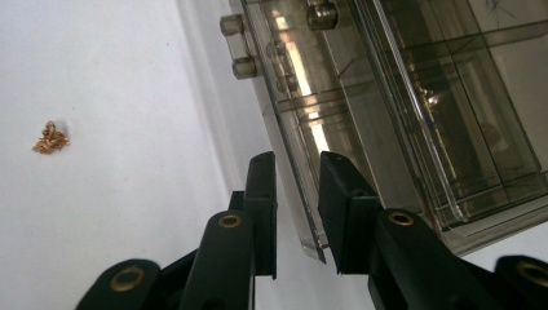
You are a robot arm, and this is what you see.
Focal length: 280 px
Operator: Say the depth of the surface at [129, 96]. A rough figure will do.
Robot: The surface at [129, 96] sits about 187 mm away.
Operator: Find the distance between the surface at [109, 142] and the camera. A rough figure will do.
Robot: Its depth is about 179 mm.
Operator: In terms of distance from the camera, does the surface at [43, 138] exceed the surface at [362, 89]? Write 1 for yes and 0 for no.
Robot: 1
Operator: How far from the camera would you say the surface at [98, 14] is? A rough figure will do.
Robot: Looks like 194 mm.
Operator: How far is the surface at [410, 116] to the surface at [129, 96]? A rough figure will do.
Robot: 171 mm
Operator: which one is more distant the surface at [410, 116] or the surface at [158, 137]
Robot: The surface at [158, 137], I'd say.
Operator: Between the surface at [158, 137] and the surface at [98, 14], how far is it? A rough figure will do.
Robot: Just about 98 mm.
